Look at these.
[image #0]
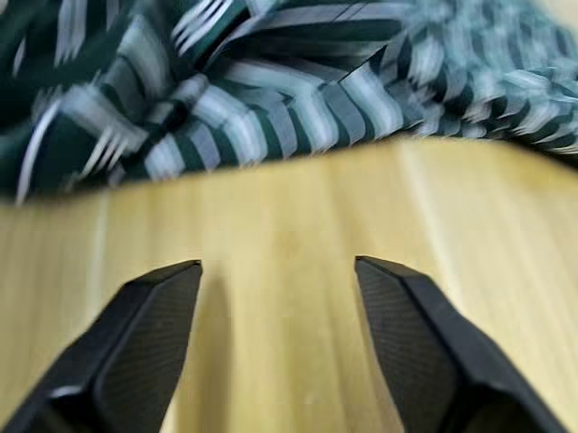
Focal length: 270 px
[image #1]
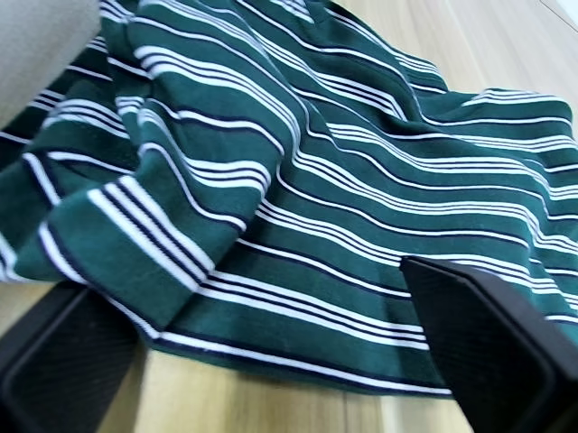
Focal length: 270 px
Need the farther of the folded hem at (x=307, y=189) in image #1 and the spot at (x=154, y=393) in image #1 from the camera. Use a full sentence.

Of the folded hem at (x=307, y=189) in image #1 and the spot at (x=154, y=393) in image #1, the camera is farther from the folded hem at (x=307, y=189) in image #1.

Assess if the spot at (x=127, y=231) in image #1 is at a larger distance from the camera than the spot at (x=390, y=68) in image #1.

no

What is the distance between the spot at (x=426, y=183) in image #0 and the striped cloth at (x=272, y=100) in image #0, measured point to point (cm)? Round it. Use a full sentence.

From the spot at (x=426, y=183) in image #0 to the striped cloth at (x=272, y=100) in image #0 it is 10 centimetres.

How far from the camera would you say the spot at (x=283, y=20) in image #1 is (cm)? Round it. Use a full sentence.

The distance between the lens and the spot at (x=283, y=20) in image #1 is 17 centimetres.

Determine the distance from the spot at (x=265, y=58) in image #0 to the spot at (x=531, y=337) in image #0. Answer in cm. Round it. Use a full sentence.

As the crow flies, the spot at (x=265, y=58) in image #0 to the spot at (x=531, y=337) in image #0 is 21 centimetres.

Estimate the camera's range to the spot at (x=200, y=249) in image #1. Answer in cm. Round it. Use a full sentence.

Seen from the camera, the spot at (x=200, y=249) in image #1 lies at a depth of 9 centimetres.

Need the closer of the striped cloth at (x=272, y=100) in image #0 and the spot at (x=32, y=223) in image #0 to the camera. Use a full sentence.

From the camera's viewpoint, the closer of the striped cloth at (x=272, y=100) in image #0 and the spot at (x=32, y=223) in image #0 is the spot at (x=32, y=223) in image #0.

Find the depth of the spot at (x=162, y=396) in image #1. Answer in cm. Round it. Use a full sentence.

The camera's distance to the spot at (x=162, y=396) in image #1 comes out to 8 centimetres.

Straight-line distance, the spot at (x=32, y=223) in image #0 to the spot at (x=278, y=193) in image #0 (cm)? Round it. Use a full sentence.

The 3D distance between the spot at (x=32, y=223) in image #0 and the spot at (x=278, y=193) in image #0 comes to 11 centimetres.

